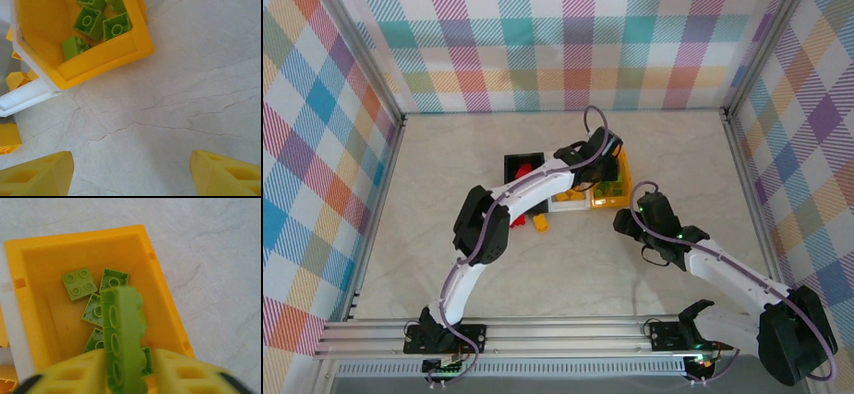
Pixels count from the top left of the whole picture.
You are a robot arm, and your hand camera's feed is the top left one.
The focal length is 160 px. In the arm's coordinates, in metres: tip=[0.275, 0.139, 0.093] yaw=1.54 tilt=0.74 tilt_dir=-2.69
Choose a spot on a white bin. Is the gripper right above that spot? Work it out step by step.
White bin: at (24, 100)
Going straight down, the gripper lands at: (162, 145)
Gap right in the picture ≈ -0.169 m
Gap up in the picture ≈ 0.055 m
Picture right, in the arm's axes = (cos(yaw), sin(yaw)) = (cos(1.54), sin(1.54)) = (0.031, 1.000)
Picture up, in the arm's axes = (-sin(yaw), cos(yaw)) = (-1.000, 0.031)
Move = gap right * picture right + gap up * picture up = -0.169 * (0.031, 1.000) + 0.055 * (-1.000, 0.031) = (-0.060, -0.167) m
New position = tip + move = (0.275, 0.139) + (-0.060, -0.167) = (0.215, -0.028) m
Length of the move = sqrt((-0.060)^2 + (-0.167)^2) = 0.177 m
Lined up (within 0.02 m)? 0.177 >= 0.02, so no
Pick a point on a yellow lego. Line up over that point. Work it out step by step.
Yellow lego: at (9, 139)
Going straight down, the gripper lands at: (162, 145)
Gap right in the picture ≈ -0.231 m
Gap up in the picture ≈ 0.003 m
Picture right, in the arm's axes = (cos(yaw), sin(yaw)) = (cos(1.54), sin(1.54)) = (0.031, 1.000)
Picture up, in the arm's axes = (-sin(yaw), cos(yaw)) = (-1.000, 0.031)
Move = gap right * picture right + gap up * picture up = -0.231 * (0.031, 1.000) + 0.003 * (-1.000, 0.031) = (-0.010, -0.231) m
New position = tip + move = (0.275, 0.139) + (-0.010, -0.231) = (0.265, -0.092) m
Length of the move = sqrt((-0.010)^2 + (-0.231)^2) = 0.231 m
Lined up before the move (within 0.02 m)? 0.231 >= 0.02, so no
